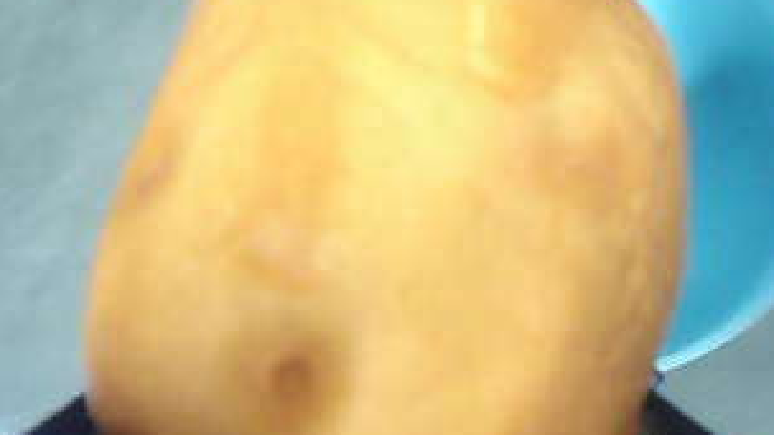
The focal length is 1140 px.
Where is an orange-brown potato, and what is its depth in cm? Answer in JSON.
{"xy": [385, 276], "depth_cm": 9.3}
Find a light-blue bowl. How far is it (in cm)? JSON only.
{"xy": [744, 125], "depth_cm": 26.4}
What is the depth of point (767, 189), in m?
0.256
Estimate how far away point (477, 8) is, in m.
0.101
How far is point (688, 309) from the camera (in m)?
0.248
